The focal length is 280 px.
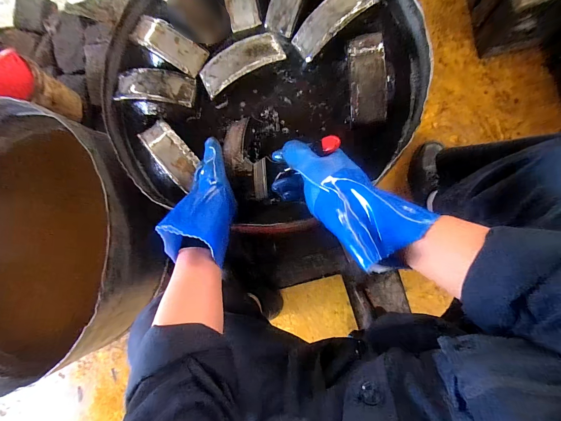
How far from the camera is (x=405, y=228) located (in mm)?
287

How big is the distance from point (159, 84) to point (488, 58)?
0.891 meters

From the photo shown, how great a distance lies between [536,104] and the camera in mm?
759

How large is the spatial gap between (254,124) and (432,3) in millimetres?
727

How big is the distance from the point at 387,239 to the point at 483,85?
78.5 cm

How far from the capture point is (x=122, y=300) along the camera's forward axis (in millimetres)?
533

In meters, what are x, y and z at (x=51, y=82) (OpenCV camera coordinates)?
(-0.623, -0.349, 0.756)

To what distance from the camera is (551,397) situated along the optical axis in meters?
0.168

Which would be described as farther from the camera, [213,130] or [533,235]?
[213,130]

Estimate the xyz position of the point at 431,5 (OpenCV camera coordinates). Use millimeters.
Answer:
(444, -602, 816)

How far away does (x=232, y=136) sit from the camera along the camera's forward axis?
502 mm

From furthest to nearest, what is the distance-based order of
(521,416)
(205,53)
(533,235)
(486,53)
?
(486,53) > (205,53) > (533,235) > (521,416)

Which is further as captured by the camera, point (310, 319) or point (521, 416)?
point (310, 319)

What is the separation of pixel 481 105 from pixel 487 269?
75.5cm

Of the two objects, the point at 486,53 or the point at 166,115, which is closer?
the point at 166,115

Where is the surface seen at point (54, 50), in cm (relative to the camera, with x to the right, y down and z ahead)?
(-73.7, -52.2, 90.6)

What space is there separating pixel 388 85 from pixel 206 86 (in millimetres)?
323

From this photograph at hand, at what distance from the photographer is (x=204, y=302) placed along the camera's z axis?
33.6 cm

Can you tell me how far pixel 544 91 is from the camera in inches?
29.64

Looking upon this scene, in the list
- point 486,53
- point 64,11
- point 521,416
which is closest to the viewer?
point 521,416

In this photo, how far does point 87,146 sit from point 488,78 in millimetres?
1028

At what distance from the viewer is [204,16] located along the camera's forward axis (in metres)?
0.530

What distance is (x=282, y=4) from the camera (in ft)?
1.630
